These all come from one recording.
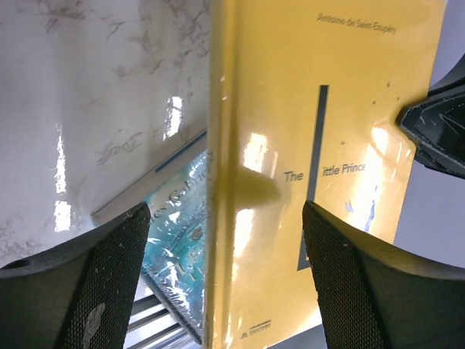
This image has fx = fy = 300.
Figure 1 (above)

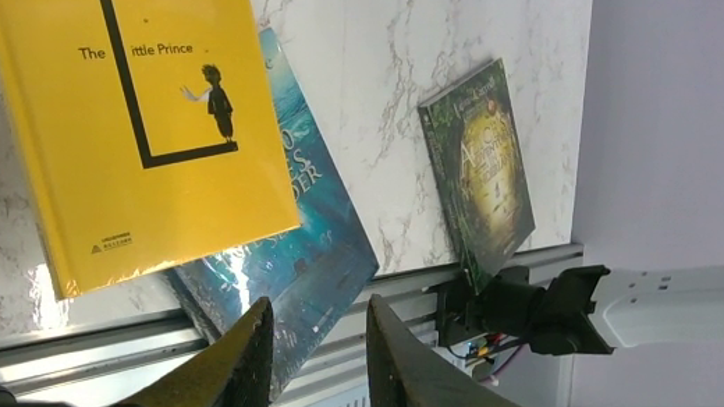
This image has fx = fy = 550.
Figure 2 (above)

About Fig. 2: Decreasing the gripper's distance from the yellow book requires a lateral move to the left.
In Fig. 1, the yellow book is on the right.
